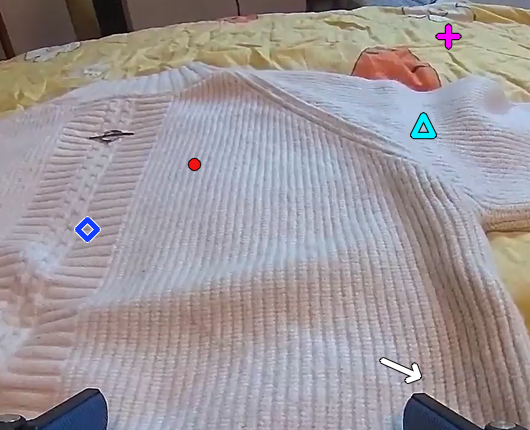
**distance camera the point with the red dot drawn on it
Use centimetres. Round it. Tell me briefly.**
The camera is 29 centimetres from the point with the red dot drawn on it.

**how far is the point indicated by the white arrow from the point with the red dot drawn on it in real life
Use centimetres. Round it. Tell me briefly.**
It's about 19 centimetres.

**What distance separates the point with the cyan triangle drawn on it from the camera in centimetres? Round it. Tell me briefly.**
I'd say 30 centimetres.

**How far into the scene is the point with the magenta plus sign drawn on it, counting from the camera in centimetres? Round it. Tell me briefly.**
Looks like 50 centimetres.

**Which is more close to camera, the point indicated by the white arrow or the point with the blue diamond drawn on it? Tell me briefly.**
The point indicated by the white arrow, it seems.

